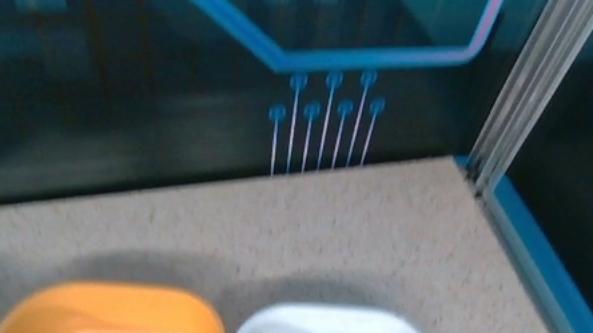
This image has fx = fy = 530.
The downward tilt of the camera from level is 47°.
